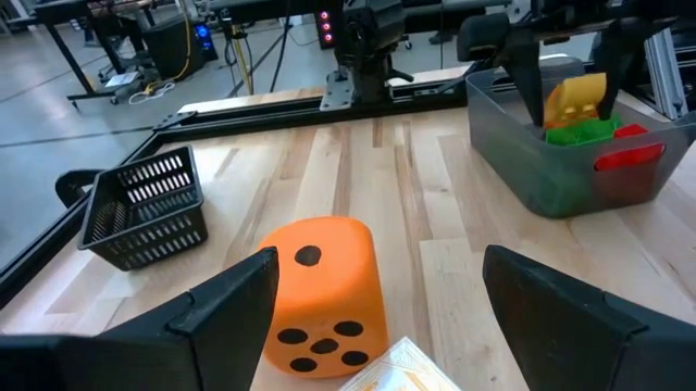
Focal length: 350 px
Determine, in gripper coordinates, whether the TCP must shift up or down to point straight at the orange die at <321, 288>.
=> The gripper should go down.
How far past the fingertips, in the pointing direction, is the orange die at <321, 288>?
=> Close to 7.2 centimeters.
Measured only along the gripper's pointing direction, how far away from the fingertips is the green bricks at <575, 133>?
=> Around 23.9 centimeters forward.
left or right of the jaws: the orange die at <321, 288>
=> Looks like left.
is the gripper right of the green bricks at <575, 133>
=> No.
